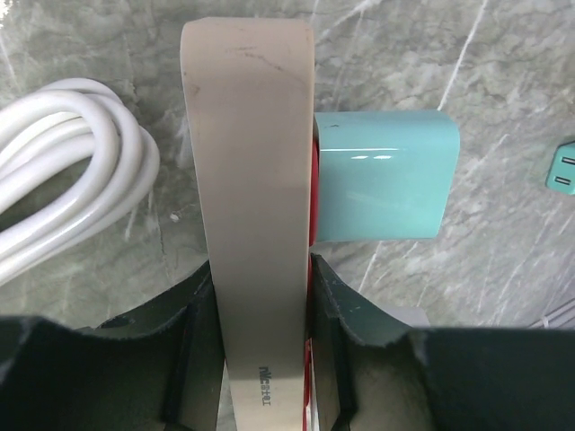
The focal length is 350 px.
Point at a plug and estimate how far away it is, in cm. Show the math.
Location: (561, 172)
Edges: (560, 145), (560, 191)
Apparent span = 191 - 145 = 46 px
Physical span ≈ 4.1 cm
Distance = focal length * physical span / apparent span = 350 * 4.1 / 46 = 31.2 cm
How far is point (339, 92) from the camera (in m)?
0.177
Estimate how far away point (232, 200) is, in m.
0.088
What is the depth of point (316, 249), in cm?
21.3
